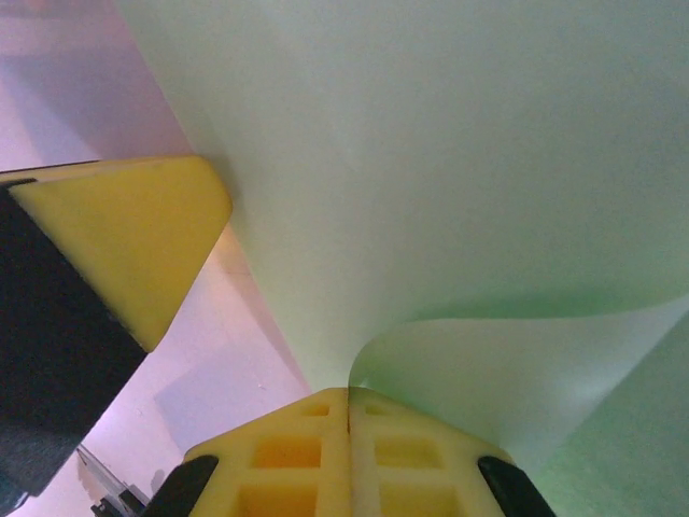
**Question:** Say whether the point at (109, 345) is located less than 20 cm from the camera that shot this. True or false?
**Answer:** true

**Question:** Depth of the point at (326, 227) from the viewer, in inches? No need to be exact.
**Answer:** about 4 in

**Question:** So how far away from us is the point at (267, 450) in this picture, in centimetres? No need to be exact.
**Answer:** about 7 cm

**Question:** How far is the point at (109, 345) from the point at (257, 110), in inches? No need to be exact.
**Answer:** about 2 in

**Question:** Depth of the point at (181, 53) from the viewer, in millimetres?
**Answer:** about 97 mm

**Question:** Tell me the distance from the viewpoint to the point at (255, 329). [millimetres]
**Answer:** about 127 mm

